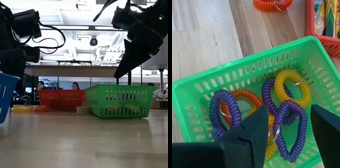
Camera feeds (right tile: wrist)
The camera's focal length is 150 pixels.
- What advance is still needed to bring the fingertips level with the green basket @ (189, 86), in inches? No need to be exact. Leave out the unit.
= 1
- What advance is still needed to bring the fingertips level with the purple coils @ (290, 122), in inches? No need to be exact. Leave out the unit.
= 2
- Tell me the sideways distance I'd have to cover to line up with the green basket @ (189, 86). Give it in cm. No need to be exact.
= 9 left
